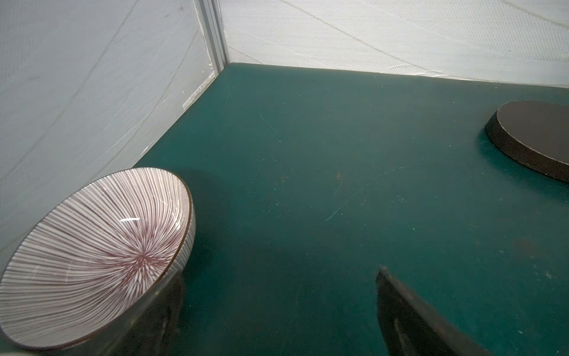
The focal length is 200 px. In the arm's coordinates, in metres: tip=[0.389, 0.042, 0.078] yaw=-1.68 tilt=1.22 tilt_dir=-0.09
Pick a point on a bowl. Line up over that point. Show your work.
Bowl: at (77, 246)
Spot straight below the gripper: (287, 315)
Error right in the picture ≈ -0.166 m
Error up in the picture ≈ 0.041 m
Picture right, in the arm's axes = (cos(yaw), sin(yaw)) = (cos(-1.68), sin(-1.68)) = (-0.109, -0.994)
Picture up, in the arm's axes = (-sin(yaw), cos(yaw)) = (0.994, -0.109)
Move = error right × picture right + error up × picture up = -0.166 × (-0.109, -0.994) + 0.041 × (0.994, -0.109) = (0.059, 0.161) m
Target = tip + move = (0.389, 0.042) + (0.059, 0.161) = (0.448, 0.203) m
Distance to move = √(0.059² + 0.161²) = 0.171 m
Lined up before moving (within 0.02 m)? 0.171 ≥ 0.02, so no
